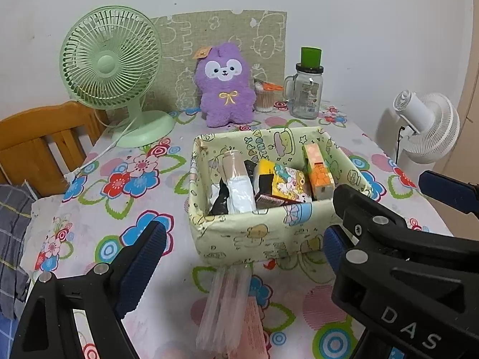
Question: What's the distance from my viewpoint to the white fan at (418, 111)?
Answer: around 55.3 cm

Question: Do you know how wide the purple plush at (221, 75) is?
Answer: around 12.1 cm

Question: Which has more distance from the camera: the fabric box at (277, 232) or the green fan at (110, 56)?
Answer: the green fan

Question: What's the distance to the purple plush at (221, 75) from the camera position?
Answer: around 49.5 cm

